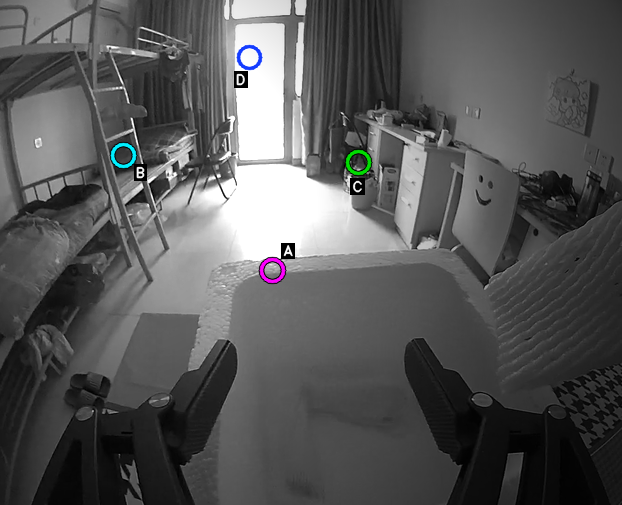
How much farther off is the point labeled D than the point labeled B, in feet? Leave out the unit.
1.8

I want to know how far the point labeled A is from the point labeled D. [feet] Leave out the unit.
12.1

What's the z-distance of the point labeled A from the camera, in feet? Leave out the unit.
0.6

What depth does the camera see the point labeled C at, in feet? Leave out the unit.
9.0

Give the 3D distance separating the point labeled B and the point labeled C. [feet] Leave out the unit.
7.9

